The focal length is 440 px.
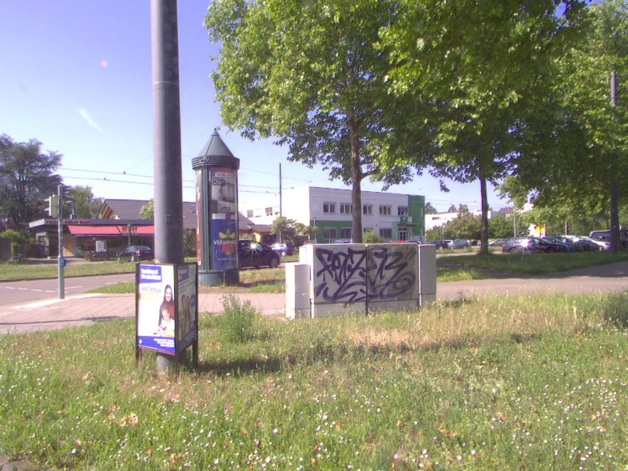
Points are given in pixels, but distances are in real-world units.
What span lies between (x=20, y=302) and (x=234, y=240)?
6.79 m

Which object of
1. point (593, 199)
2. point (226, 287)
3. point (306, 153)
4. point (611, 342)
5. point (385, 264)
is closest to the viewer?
point (611, 342)

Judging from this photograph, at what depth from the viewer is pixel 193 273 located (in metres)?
4.89

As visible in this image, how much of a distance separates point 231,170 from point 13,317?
27.6 feet

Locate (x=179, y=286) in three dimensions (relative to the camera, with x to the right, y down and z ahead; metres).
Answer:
(-1.37, 0.50, 4.39)

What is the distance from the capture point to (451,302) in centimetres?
1018

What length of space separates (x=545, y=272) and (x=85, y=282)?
18.5 m

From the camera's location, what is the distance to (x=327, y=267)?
8.59 m

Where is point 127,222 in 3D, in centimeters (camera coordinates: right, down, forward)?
(-2046, -140, 4721)

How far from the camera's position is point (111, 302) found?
11.4 m

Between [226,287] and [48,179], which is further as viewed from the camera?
[48,179]

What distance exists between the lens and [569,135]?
23496 millimetres

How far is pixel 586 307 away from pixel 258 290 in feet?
30.3

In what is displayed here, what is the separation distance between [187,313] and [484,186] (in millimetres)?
26181

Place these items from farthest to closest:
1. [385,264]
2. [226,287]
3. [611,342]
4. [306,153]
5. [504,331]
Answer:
[306,153] > [226,287] > [385,264] > [504,331] > [611,342]

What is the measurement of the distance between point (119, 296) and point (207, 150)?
5.59m

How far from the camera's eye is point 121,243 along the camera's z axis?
47908mm

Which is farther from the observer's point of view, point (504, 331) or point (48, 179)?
point (48, 179)

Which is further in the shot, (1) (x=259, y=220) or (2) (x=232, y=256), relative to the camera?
(1) (x=259, y=220)

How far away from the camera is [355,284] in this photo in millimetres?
8790

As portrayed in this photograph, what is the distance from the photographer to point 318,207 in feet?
223

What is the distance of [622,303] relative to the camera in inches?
360

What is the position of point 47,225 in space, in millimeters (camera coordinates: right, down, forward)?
(-28163, -1017, 44809)
